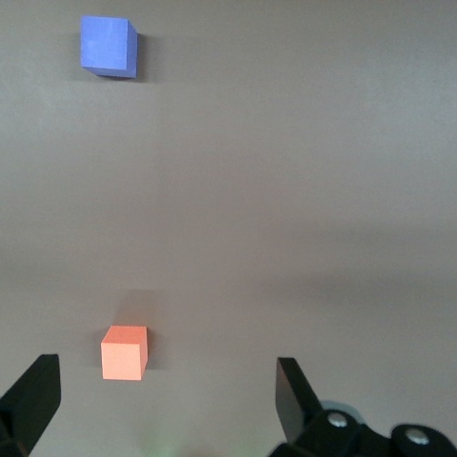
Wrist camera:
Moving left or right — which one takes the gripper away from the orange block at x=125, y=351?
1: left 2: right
2
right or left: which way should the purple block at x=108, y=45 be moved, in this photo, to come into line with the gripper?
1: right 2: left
1
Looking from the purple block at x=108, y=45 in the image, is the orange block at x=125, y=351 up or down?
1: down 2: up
1
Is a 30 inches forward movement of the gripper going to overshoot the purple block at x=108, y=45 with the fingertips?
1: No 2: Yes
2
